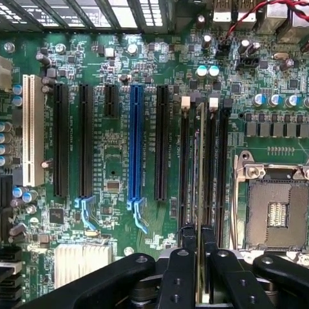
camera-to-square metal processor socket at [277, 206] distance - 196 millimetres
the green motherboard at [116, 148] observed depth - 208 millimetres
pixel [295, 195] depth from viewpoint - 193 millimetres
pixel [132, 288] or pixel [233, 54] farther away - pixel [233, 54]
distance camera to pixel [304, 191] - 192 millimetres
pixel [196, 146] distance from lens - 199 millimetres
